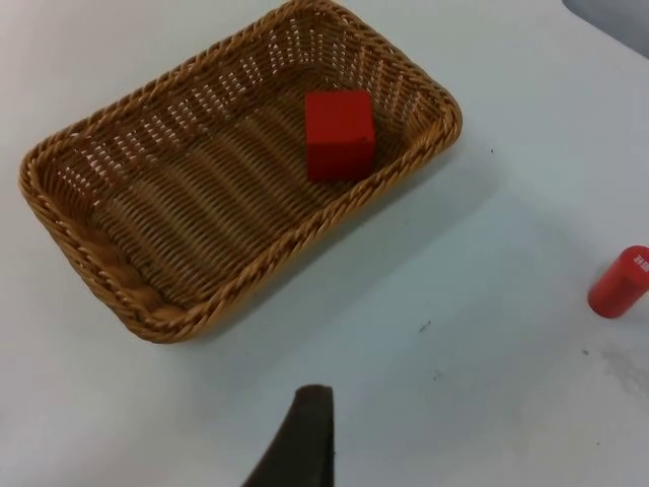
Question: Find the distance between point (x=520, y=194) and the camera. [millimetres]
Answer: 506 mm.

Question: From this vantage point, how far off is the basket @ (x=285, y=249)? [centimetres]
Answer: 41.7 cm.

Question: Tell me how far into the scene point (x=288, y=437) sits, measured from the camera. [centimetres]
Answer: 9.2 cm.

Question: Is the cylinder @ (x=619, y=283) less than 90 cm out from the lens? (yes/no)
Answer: Yes.

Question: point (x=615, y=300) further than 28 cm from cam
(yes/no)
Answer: Yes.

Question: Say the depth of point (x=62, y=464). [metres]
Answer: 0.404 m.

